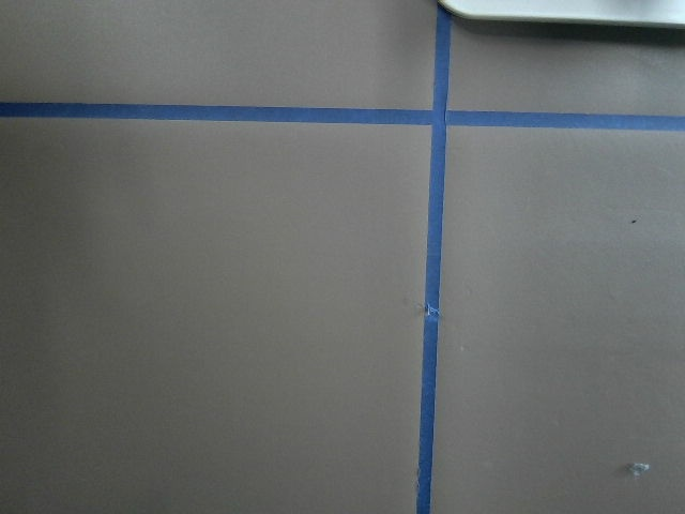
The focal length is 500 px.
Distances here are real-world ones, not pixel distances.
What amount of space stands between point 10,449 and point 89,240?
0.169m

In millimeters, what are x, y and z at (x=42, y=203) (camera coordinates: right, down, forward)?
(-210, -39, 348)

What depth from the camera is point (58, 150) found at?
0.344 metres

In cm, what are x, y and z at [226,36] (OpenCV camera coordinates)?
(-7.8, -15.0, 33.4)

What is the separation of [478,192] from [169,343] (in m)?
0.242

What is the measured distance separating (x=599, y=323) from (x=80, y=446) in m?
0.384

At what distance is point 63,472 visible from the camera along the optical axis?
367mm

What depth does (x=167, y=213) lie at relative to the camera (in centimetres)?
34.7

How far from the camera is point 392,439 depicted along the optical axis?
0.360 meters

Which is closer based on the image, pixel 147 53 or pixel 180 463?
pixel 147 53

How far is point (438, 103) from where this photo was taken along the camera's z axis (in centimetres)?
33.6

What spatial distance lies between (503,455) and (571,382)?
7.1cm

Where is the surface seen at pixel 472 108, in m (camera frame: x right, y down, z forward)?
(0.087, -0.102, 0.336)

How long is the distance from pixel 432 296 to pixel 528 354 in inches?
3.14

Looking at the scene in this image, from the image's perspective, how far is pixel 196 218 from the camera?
0.347m

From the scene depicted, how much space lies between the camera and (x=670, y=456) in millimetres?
358

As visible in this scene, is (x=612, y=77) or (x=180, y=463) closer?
(x=612, y=77)

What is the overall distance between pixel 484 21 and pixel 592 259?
0.177 metres

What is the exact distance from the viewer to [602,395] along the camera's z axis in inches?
13.95

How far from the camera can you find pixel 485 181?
34.1 centimetres
